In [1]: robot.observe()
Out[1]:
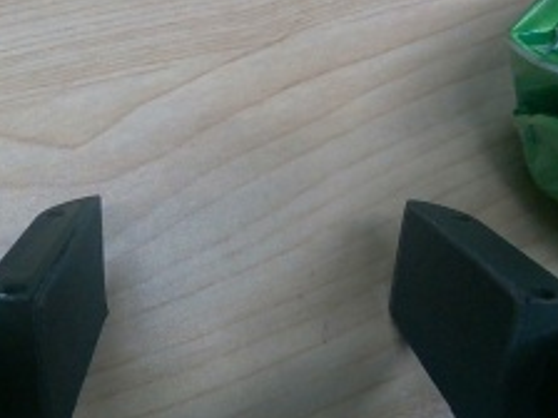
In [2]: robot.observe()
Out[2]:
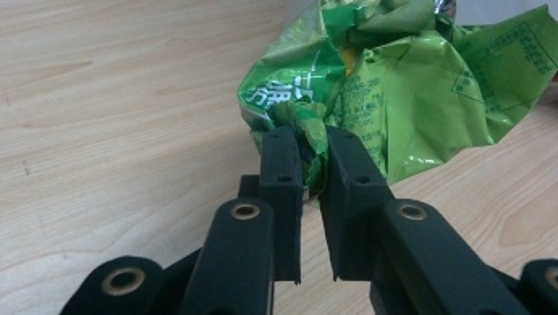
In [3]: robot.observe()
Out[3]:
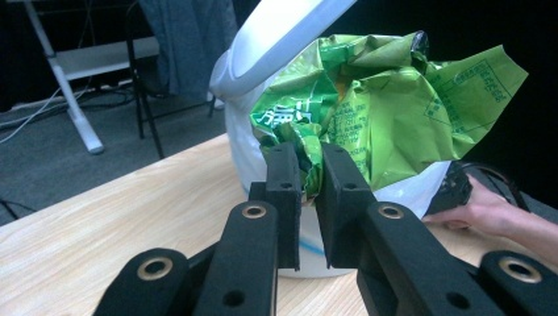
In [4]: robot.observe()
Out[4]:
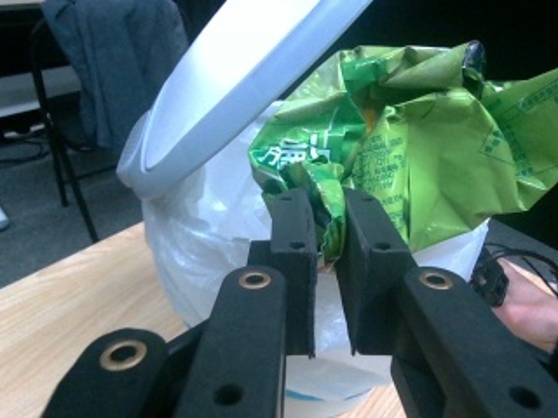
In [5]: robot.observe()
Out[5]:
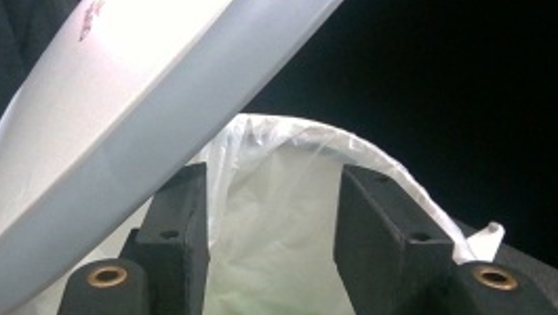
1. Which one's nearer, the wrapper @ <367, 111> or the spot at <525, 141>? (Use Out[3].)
the wrapper @ <367, 111>
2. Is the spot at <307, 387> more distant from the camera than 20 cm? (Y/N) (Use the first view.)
N
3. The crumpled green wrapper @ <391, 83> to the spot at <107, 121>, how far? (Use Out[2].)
20.8 cm
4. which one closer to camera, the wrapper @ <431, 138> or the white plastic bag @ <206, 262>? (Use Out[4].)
the wrapper
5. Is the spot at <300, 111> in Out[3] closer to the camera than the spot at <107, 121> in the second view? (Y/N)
Y
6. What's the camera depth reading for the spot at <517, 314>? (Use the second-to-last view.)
36.7 cm
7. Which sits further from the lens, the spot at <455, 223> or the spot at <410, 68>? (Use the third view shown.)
the spot at <455, 223>
